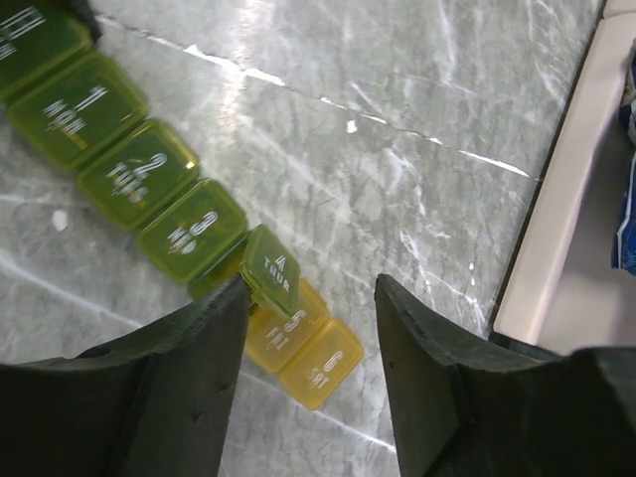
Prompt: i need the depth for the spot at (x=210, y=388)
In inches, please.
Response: 4.0 inches

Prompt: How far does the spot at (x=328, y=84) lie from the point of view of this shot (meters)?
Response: 0.201 meters

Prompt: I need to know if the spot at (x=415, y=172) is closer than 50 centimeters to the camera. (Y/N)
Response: Y

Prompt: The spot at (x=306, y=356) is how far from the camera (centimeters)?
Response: 18.3 centimeters

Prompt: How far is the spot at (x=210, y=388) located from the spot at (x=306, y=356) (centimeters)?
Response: 8.7 centimeters

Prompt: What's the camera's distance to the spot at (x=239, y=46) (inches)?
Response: 7.1 inches

